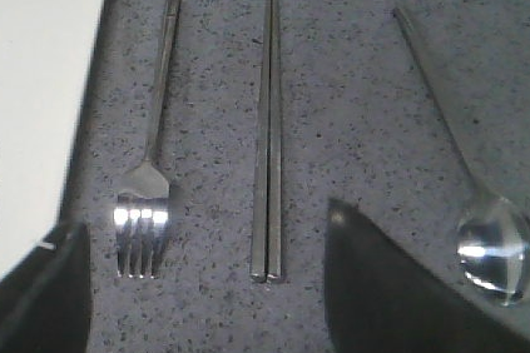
If the chopsticks located at [271, 135] were exchanged with the spoon located at [471, 183], would the chopsticks located at [271, 135] have to travel leftward in the camera's view? Answer in JSON.
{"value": "no"}

In a mirrored copy of the camera image, which side of the spoon located at [471, 183] would the chopsticks located at [271, 135] appear on: left or right? Answer in JSON.
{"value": "right"}

Which half of the photo should I crop off to remove the fork located at [150, 173], right or left? Answer in JSON.
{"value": "left"}

